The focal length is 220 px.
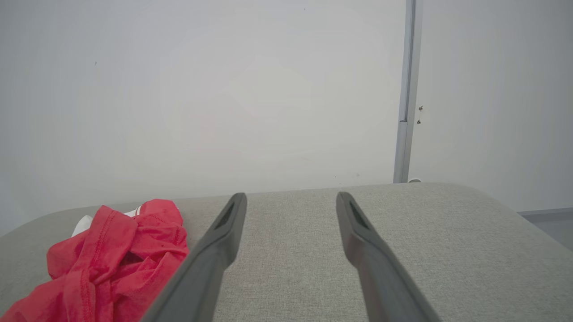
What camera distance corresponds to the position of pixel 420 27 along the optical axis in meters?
0.547

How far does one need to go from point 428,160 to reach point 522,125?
0.286 m

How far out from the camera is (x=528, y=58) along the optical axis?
564mm

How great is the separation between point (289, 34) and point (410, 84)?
1.117 feet

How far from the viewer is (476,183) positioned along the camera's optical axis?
2.253 ft

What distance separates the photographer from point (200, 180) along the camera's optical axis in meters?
0.666

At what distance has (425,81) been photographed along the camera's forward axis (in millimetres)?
593

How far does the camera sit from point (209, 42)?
1.778 feet

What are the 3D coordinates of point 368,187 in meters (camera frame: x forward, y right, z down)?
(0.472, 0.179, 0.057)

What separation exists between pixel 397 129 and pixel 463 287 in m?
0.448

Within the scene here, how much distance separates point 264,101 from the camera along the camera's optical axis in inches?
23.09

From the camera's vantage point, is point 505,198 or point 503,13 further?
point 505,198

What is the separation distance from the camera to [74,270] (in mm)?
205

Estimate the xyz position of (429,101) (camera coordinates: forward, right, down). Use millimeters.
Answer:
(611, 404, -165)

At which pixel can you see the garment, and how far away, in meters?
[108, 260], 0.226 meters

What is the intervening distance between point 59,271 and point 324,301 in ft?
0.967

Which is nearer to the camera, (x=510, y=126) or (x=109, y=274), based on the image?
(x=109, y=274)
